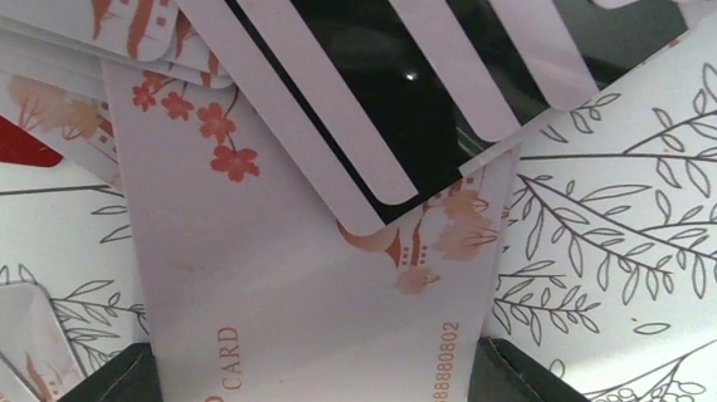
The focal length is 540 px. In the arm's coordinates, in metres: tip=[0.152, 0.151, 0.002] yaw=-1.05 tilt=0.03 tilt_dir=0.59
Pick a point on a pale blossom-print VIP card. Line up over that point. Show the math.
Pale blossom-print VIP card: at (317, 320)
Going straight down, the gripper lands at: (325, 372)
Gap right in the picture ≈ -0.001 m
Gap up in the picture ≈ 0.014 m
Picture right, in the arm's axes = (cos(yaw), sin(yaw)) = (cos(-1.05), sin(-1.05)) = (0.498, -0.867)
Picture up, in the arm's axes = (-sin(yaw), cos(yaw)) = (0.867, 0.498)
Move = gap right × picture right + gap up × picture up = -0.001 × (0.498, -0.867) + 0.014 × (0.867, 0.498) = (0.012, 0.008) m
Target = tip + move = (0.152, 0.151) + (0.012, 0.008) = (0.164, 0.159) m
Distance to move = √(0.012² + 0.008²) = 0.014 m
Lined up before the move (within 0.02 m)? 0.014 < 0.02, so yes
